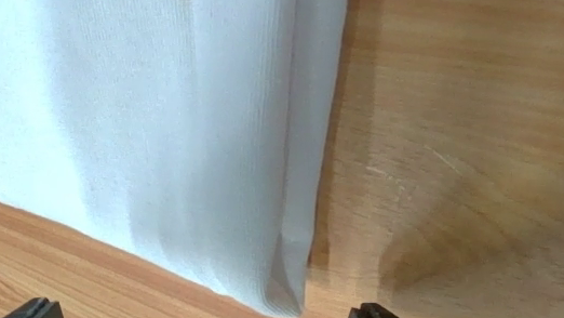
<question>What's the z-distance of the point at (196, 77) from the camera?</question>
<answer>about 125 millimeters</answer>
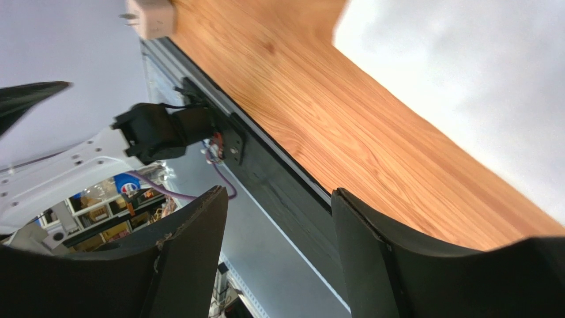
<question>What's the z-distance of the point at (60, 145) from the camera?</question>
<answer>about 684 millimeters</answer>
